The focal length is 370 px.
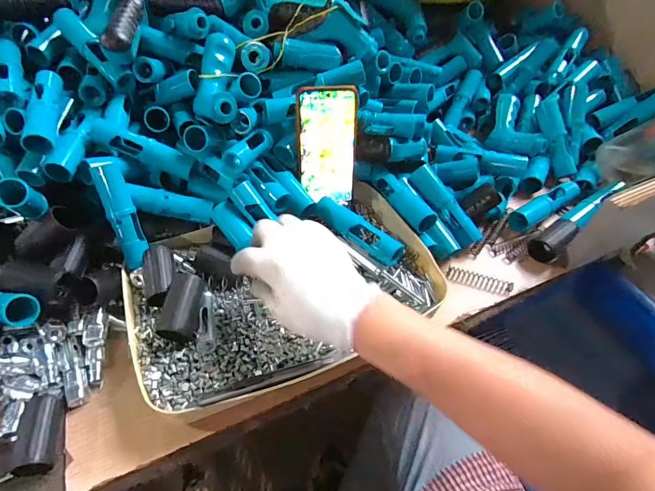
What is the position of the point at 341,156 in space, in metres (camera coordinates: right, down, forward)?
(0.016, -0.115, 0.479)

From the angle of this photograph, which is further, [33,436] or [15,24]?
[15,24]

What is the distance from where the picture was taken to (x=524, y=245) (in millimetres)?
508

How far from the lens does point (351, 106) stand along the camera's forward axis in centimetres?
45.8

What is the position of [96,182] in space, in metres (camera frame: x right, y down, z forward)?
(-0.249, -0.068, 0.376)

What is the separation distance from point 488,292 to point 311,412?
551 millimetres

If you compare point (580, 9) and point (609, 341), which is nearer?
point (609, 341)

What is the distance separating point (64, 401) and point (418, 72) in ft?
2.029

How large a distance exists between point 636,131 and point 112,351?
77.6 cm

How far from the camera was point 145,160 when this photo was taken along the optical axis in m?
0.423

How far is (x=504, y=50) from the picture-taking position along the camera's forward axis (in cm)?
71.9

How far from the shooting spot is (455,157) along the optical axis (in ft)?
1.813

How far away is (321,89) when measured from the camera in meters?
0.437

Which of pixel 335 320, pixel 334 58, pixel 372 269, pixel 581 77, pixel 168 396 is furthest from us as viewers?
pixel 581 77

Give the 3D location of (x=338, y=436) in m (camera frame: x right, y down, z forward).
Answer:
(0.020, 0.423, 0.818)

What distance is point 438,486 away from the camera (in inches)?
17.55

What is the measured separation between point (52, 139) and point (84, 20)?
7.69 inches

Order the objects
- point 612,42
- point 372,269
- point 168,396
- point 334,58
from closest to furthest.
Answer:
point 168,396 < point 372,269 < point 334,58 < point 612,42

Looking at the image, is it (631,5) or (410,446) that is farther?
(631,5)

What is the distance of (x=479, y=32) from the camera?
68.3cm

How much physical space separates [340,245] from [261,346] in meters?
0.128

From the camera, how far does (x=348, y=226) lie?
44.3cm

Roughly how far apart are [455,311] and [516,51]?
54.5 centimetres
